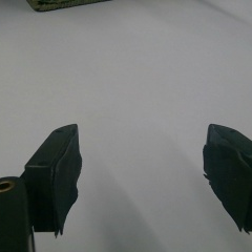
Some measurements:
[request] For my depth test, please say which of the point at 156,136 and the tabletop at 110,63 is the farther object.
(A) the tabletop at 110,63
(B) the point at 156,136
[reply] A
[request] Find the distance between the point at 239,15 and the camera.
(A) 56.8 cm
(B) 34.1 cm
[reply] B
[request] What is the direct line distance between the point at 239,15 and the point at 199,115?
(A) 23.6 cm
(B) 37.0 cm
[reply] A
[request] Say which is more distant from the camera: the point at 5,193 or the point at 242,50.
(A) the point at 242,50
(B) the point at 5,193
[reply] A
